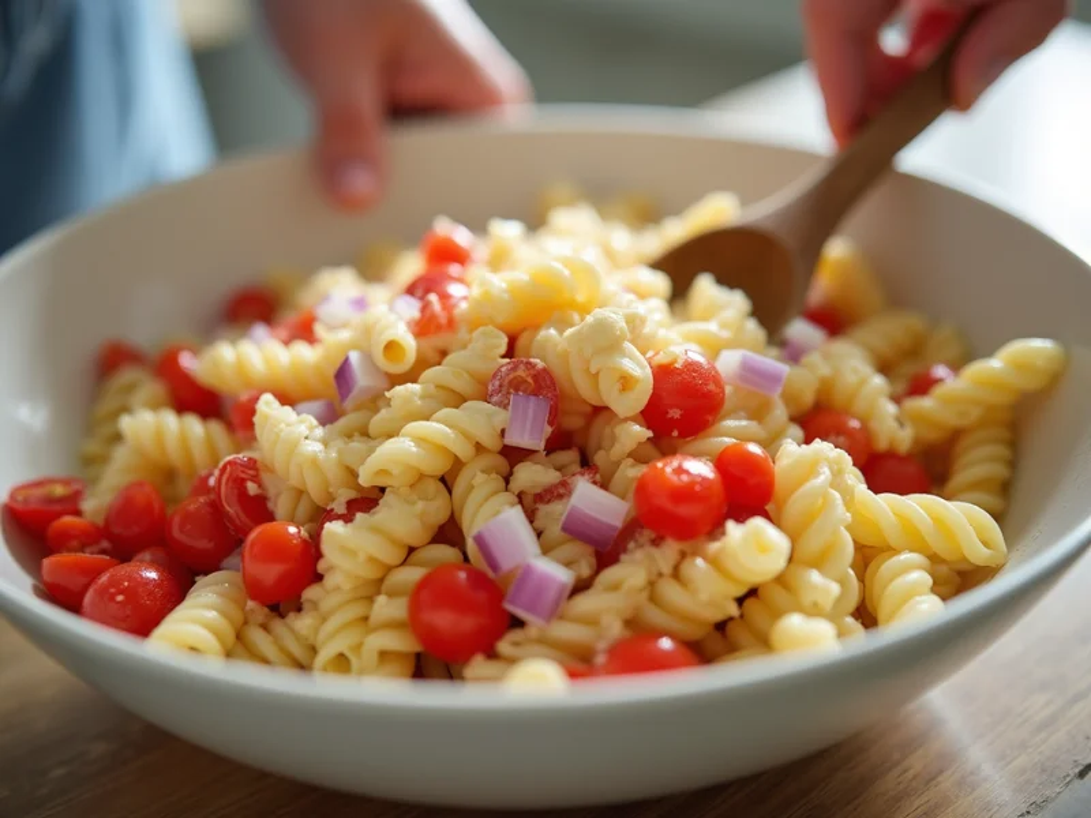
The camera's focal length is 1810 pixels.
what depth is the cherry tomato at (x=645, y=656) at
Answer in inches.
16.8
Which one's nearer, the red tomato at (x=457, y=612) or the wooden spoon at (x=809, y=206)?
red tomato
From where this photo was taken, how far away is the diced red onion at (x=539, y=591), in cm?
44.6
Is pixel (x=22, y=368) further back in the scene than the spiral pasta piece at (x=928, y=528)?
yes
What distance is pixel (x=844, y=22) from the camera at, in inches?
24.5
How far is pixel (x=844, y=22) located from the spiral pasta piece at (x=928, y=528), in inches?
8.7
